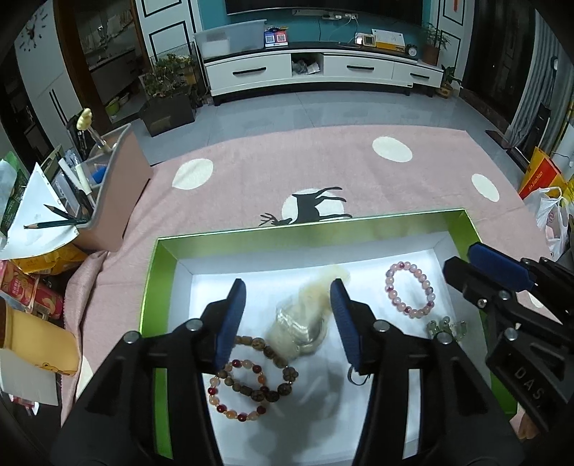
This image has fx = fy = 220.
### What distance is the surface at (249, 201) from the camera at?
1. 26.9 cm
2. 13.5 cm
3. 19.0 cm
1

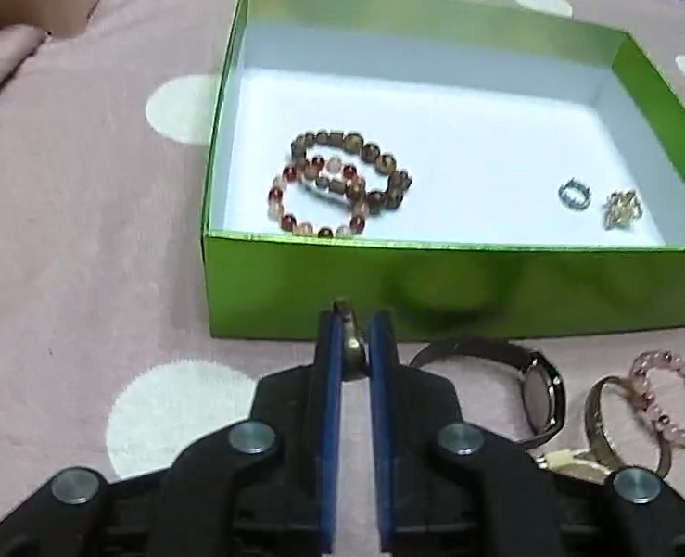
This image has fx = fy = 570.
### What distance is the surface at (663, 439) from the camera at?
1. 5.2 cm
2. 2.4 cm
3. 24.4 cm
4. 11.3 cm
3

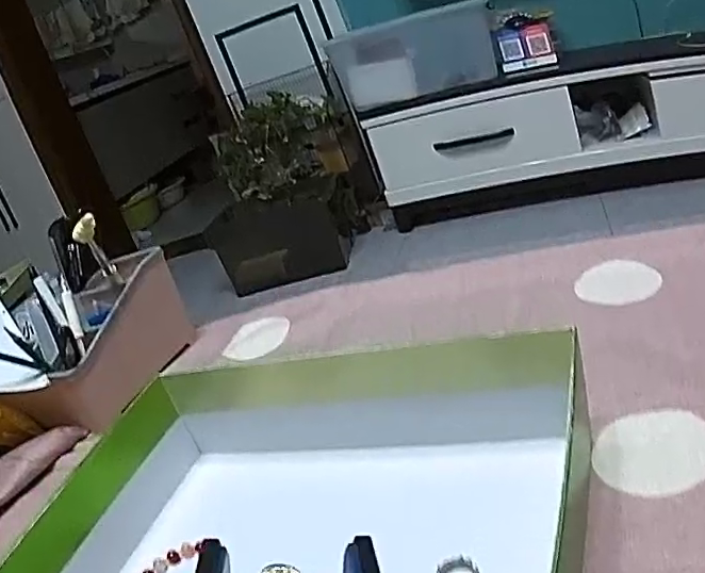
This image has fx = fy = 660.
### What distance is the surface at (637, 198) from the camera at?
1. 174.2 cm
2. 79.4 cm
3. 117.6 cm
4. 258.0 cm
1

